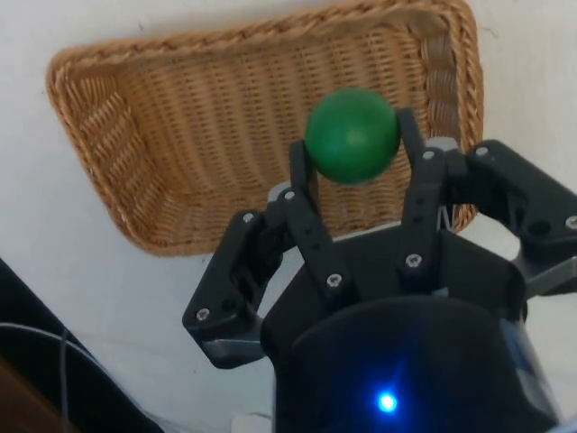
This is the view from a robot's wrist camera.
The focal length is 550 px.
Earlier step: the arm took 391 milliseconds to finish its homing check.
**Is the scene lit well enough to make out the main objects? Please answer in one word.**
Yes

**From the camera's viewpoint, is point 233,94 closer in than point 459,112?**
Nope

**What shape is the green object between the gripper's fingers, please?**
Round, like a ball

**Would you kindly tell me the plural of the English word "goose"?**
Geese

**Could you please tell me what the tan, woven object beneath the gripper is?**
It is a wicker basket.

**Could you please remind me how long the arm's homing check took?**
The homing check took 391 milliseconds.

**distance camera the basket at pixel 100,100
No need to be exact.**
430 mm

